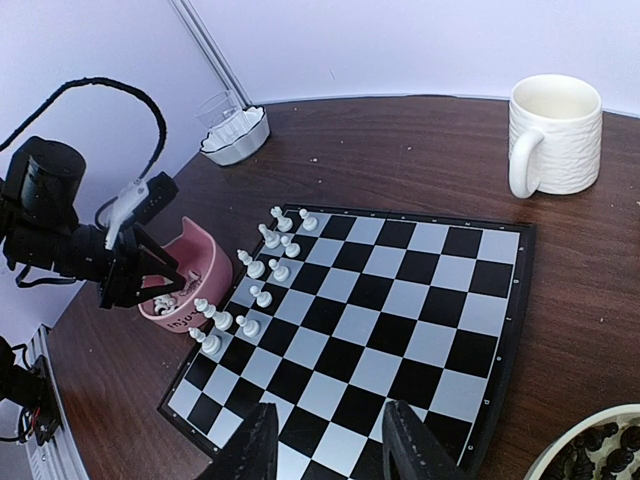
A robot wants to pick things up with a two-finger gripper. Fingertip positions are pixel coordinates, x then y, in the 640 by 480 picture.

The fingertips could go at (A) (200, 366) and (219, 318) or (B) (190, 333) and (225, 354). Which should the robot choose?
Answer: B

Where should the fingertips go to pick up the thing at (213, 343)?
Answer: [[205, 354], [206, 330]]

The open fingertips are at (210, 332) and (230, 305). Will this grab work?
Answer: Yes

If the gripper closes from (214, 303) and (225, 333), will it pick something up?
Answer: Yes

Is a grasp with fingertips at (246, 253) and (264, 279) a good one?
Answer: Yes

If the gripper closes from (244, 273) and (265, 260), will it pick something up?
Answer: Yes

